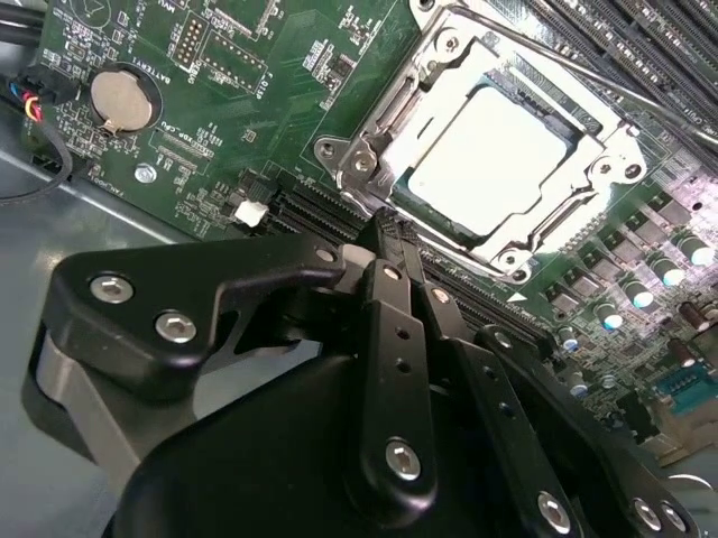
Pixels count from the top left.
| the silver cpu cover at [387, 118] distance from lens | 5.7 inches |
| pixel [429, 351]-pixel [623, 40] closer to camera | pixel [429, 351] |
| line length the thin metal lever rod at [579, 71] to the coin battery at [121, 100] | 5.8 inches |
| depth reading for the coin battery at [121, 100] | 5.7 inches |
